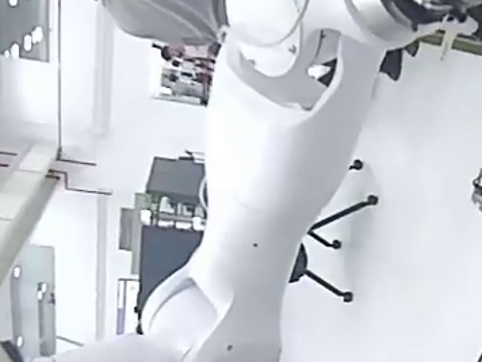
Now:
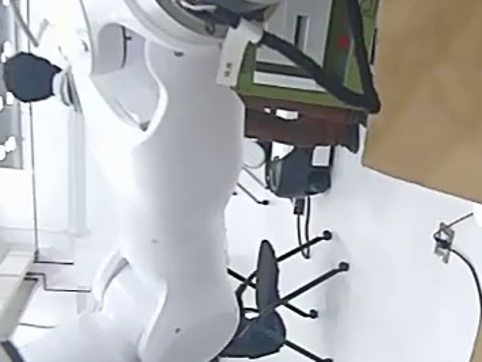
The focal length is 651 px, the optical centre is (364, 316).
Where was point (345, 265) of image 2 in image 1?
[374, 198]
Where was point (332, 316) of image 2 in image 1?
[355, 249]
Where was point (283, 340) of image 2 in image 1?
[304, 270]
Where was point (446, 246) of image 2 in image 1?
out of view
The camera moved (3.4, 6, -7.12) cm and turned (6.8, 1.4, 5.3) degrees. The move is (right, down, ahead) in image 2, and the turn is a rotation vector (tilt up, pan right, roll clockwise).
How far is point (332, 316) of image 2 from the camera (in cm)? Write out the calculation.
In image 1: (355, 249)
Lens distortion: small
Corrected for the turn = (355, 249) rotated by (-6.8, -1.4, -5.3) degrees = (337, 328)
Parallax in y = 328 - 316 = 12 px
Pixels from centre = 328 - 316 = 12 px
Depth = (focal length * move down - pixels from centre * move ahead) / parallax = (651 * 6 - 12 * (-7.12)) / 12 = (3906 - (-85.44)) / 12 = 3991.44 / 12 = 332.6 cm
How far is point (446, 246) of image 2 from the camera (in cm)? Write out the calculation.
In image 1: out of view, so can't triangulate
Depth: about 219.8 cm
